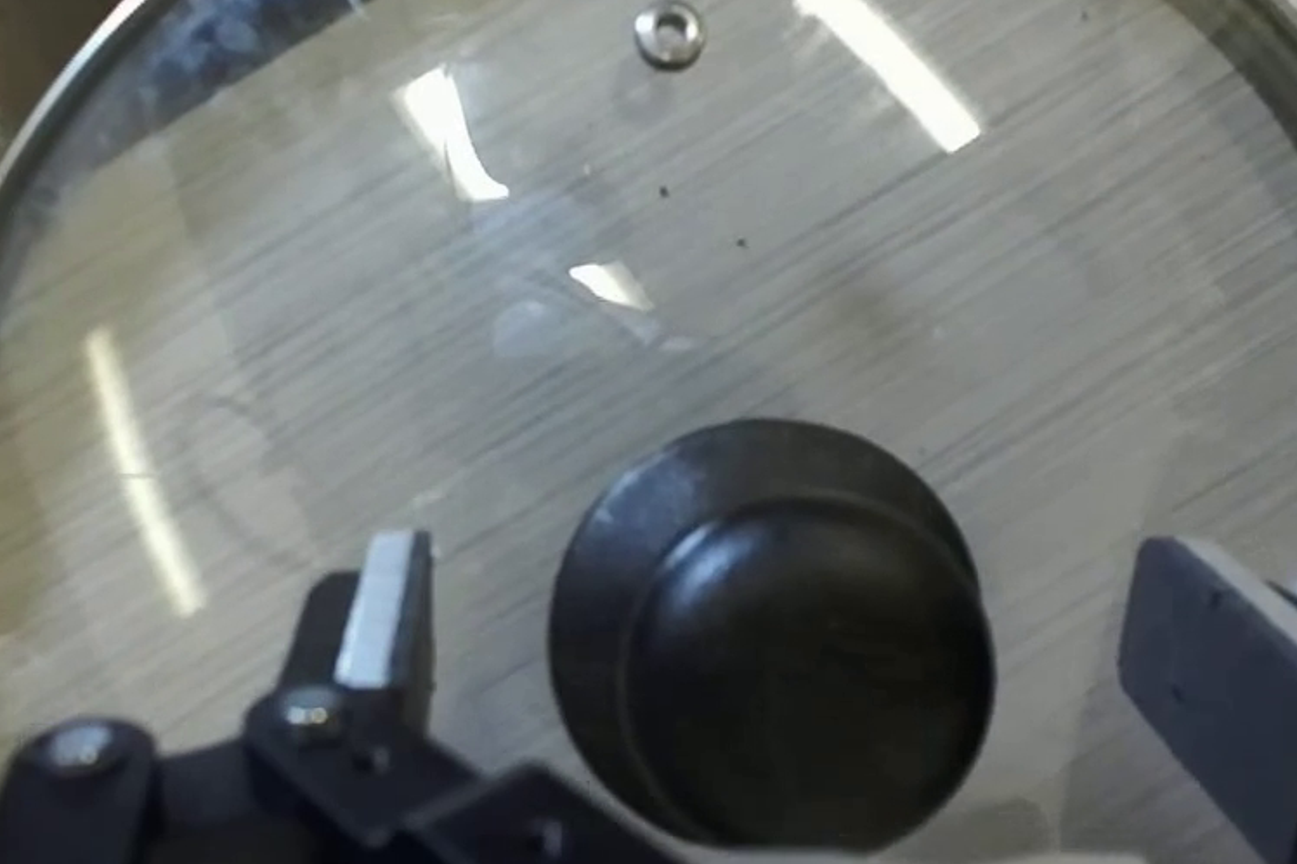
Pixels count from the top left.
### Is the black knob's width bigger than 40 mm?
yep

### So how far away from us is the black knob in this picture, in mm? No need to be exact. Digits only.
148

### Along the viewing direction, how far away is the lid, in mm? No need to be exact. Digits only.
200

